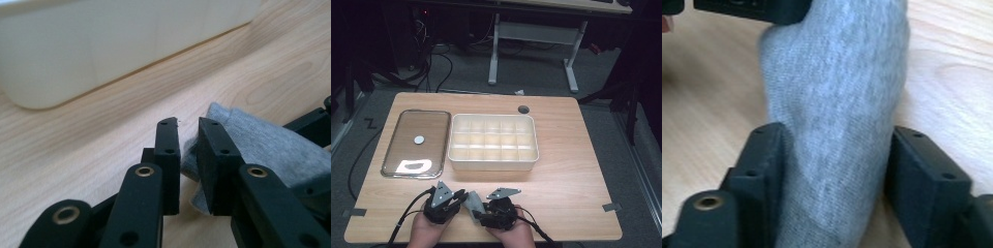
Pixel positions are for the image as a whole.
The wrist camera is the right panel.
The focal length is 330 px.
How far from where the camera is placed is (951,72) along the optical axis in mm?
126

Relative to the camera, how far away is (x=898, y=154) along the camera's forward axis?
0.282ft

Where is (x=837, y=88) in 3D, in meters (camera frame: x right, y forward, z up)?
(0.002, 0.078, 0.008)

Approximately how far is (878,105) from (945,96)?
5.4 centimetres

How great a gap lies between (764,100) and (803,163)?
71 mm

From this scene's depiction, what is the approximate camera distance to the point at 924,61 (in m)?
0.131

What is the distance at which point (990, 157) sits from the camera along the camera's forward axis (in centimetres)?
10.8

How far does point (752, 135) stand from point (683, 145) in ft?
0.236

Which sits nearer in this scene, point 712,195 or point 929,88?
point 712,195

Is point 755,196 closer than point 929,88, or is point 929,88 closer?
point 755,196

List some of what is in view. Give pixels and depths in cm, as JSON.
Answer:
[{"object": "sock", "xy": [836, 111], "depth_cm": 7.7}]

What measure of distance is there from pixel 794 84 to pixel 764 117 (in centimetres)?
5.6

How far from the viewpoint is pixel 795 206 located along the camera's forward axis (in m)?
0.075

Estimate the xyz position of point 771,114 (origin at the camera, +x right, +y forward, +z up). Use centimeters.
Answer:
(-1.6, 9.3, 0.3)

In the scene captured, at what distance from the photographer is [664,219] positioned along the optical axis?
12.6 cm

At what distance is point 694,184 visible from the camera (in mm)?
131

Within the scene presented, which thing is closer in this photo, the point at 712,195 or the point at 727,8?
the point at 712,195

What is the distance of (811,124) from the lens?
7.9 cm
